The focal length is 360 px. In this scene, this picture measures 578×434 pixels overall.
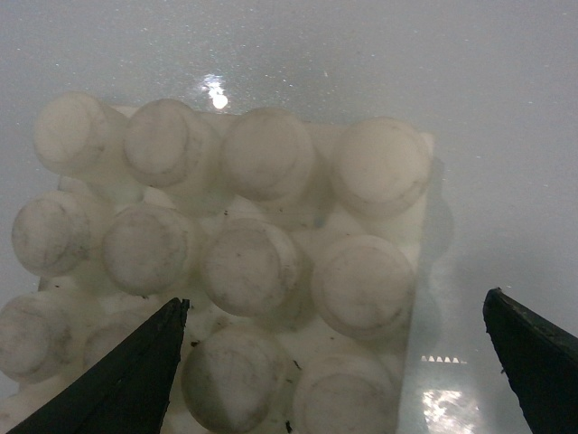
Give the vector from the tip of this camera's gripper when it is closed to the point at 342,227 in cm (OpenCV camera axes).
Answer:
(0.8, -2.1, 0.4)

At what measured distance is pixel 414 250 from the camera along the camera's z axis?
10.6 cm

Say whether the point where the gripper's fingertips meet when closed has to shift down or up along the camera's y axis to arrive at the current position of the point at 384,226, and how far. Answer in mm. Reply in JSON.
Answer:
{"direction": "up", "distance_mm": 21}

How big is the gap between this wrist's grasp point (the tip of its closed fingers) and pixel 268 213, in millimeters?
30

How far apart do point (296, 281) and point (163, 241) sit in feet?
0.128

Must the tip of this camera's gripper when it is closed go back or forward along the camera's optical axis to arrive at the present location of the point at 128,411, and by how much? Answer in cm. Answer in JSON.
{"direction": "back", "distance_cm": 2.8}

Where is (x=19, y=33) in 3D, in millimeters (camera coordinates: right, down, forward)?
(-123, -86, 162)

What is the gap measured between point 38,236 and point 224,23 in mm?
105

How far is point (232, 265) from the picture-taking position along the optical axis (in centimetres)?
9.4

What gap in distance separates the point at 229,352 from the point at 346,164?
5.7 centimetres

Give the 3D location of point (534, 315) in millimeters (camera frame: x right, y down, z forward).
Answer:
(59, 23, 86)

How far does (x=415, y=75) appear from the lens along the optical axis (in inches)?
5.08

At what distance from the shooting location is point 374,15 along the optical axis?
0.134 m

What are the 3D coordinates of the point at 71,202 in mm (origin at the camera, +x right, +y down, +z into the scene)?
(-67, -6, 111)

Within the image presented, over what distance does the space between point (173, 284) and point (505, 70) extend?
131 mm

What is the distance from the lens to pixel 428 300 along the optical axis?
12.2 cm

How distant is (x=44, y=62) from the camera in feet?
0.522

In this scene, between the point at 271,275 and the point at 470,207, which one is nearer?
the point at 271,275

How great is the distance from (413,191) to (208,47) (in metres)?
0.106

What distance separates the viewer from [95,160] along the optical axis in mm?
110

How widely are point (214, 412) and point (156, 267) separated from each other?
41 millimetres

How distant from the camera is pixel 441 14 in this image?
129 mm

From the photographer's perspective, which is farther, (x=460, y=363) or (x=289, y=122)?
(x=460, y=363)

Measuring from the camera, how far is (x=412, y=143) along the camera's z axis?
0.297 ft
